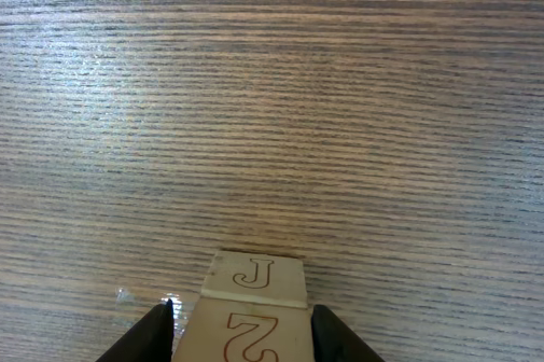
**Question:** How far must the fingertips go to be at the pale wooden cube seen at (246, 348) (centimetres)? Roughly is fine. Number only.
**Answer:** 2

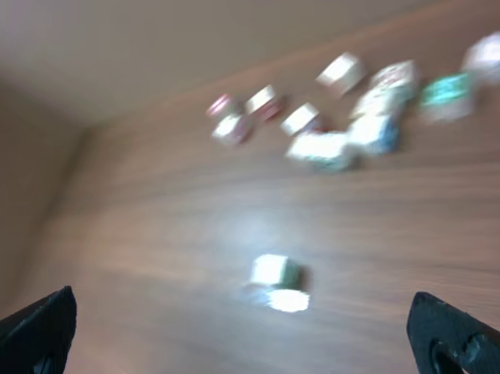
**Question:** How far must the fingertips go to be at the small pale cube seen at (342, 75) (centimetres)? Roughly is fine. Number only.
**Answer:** 39

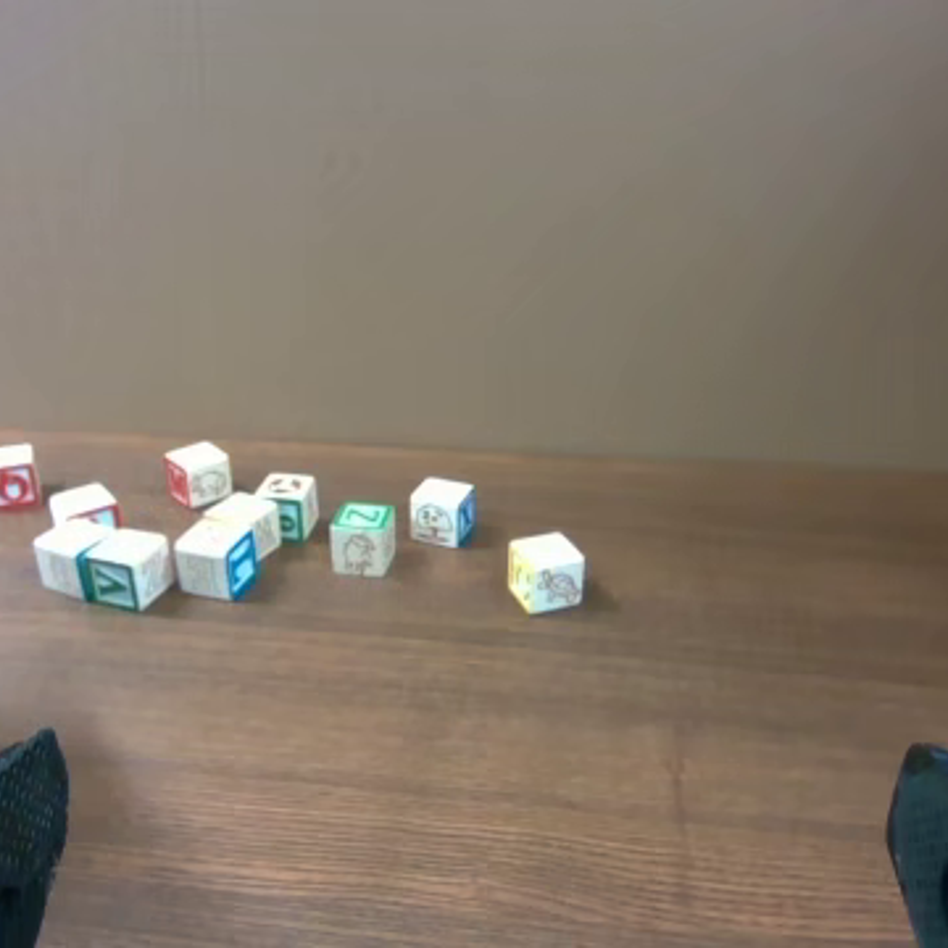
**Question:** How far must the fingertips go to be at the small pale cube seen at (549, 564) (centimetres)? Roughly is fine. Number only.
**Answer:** 35

